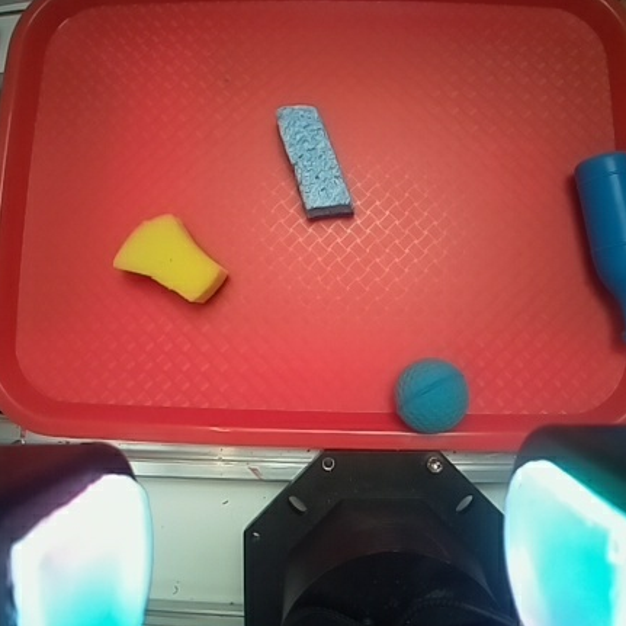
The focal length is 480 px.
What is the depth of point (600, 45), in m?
0.299
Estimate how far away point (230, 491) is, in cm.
27.5
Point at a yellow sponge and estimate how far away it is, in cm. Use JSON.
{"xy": [170, 259], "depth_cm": 27.1}
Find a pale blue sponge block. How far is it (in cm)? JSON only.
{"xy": [314, 160], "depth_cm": 28.4}
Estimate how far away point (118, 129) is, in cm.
30.0
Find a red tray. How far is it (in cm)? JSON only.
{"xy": [307, 3], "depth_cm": 30.4}
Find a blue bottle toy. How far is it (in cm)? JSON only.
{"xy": [618, 238], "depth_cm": 26.0}
